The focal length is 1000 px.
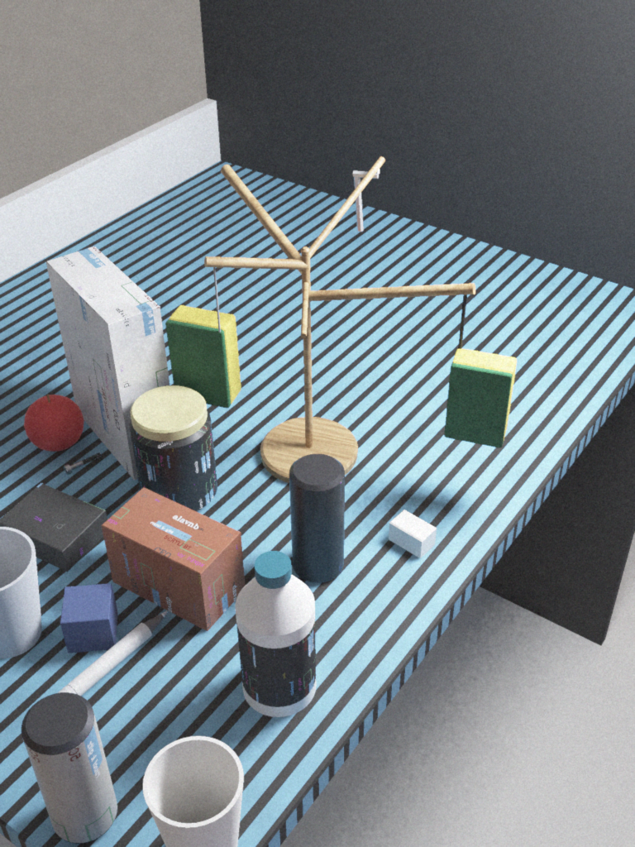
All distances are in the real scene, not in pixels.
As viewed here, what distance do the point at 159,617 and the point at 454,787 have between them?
2.924 ft

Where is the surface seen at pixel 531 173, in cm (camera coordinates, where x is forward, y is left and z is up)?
(143.7, -30.8, 36.1)

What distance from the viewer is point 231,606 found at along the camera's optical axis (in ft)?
3.238

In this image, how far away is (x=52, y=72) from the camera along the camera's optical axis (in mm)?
4244

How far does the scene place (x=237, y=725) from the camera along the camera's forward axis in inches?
34.70

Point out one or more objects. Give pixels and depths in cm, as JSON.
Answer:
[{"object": "bolt", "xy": [80, 463], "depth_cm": 114.3}, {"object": "can", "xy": [70, 766], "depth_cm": 72.8}]

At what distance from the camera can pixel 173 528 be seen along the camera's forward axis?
3.135 feet

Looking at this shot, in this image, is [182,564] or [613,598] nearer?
[182,564]

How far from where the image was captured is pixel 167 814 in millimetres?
770

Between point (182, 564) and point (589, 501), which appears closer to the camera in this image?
point (182, 564)

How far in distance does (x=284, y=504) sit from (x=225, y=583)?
0.532 feet

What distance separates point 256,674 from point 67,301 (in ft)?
1.547

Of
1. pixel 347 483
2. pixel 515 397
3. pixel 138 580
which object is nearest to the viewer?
pixel 138 580

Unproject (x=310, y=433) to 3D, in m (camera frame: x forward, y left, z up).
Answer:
(1.138, 0.008, -0.012)

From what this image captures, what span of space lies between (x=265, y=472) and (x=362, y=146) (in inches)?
26.88

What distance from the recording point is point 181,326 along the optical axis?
1032 mm

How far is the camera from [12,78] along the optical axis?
13.741ft

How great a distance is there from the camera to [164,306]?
1415mm
